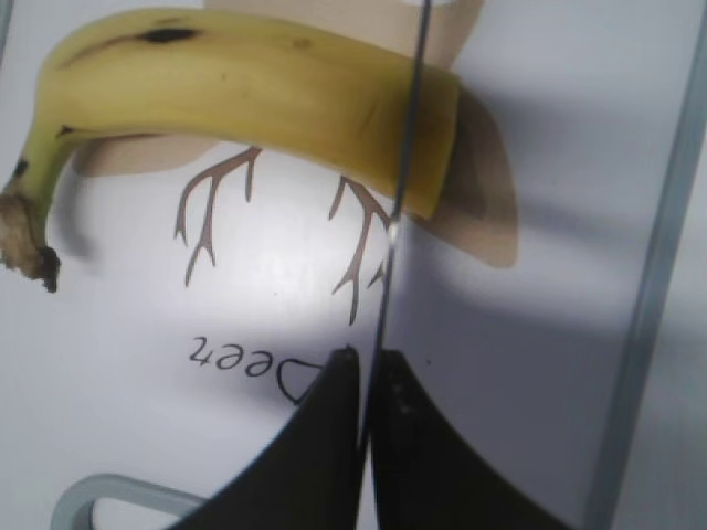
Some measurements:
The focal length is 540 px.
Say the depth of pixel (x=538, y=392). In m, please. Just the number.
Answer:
0.166
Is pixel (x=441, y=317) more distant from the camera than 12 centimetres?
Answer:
yes
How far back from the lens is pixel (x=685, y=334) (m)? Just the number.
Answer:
0.165
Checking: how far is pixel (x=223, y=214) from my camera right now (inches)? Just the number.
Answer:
6.8
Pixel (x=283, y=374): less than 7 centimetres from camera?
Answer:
no
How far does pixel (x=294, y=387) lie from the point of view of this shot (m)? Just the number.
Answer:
0.172
